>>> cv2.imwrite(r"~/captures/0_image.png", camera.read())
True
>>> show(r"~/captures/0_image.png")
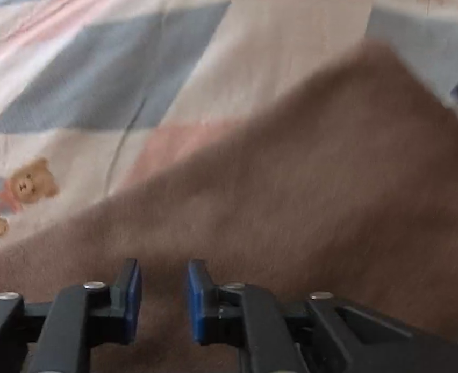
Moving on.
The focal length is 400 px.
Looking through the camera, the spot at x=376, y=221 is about 8.0 inches away.
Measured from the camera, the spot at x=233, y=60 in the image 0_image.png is 12.1 inches away.
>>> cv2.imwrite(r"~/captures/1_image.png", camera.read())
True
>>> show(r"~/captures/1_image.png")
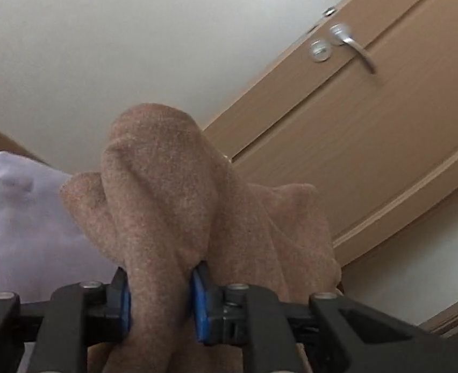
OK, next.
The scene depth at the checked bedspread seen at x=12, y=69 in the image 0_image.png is 12.5 inches.
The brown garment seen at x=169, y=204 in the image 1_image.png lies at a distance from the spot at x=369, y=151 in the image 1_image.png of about 43.8 inches.
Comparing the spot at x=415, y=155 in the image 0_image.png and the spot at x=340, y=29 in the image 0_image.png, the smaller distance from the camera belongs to the spot at x=415, y=155 in the image 0_image.png.
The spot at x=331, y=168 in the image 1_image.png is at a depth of 47.1 inches.
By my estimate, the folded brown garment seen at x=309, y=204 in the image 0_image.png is 8.2 inches from the camera.
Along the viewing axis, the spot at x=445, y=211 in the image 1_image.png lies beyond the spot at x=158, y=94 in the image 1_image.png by 9.6 inches.
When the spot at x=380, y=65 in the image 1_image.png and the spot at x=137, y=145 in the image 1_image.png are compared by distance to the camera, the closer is the spot at x=137, y=145 in the image 1_image.png.
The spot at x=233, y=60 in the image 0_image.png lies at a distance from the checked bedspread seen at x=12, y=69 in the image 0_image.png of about 7.9 inches.
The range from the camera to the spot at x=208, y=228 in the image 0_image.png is 8.0 inches.
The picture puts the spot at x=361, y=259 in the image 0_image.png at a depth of 7.5 inches.
